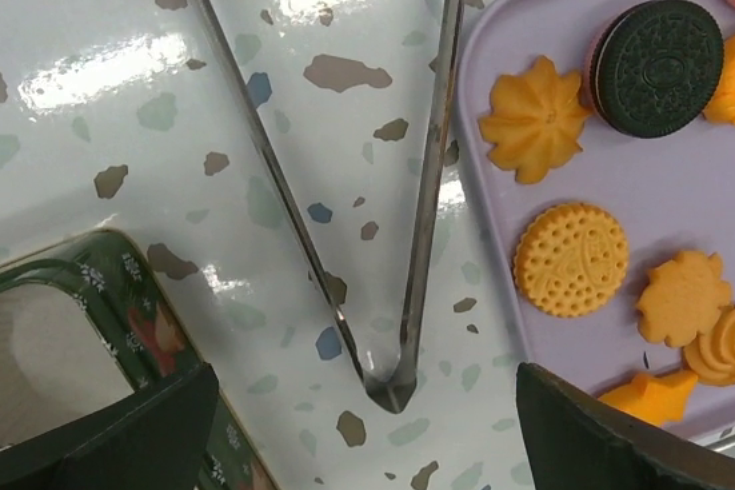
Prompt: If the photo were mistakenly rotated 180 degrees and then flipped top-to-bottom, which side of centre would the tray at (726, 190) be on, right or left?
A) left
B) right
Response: A

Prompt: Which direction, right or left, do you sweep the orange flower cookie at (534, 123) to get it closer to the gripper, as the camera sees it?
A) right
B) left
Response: B

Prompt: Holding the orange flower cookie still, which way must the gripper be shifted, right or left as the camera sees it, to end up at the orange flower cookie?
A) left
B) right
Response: B

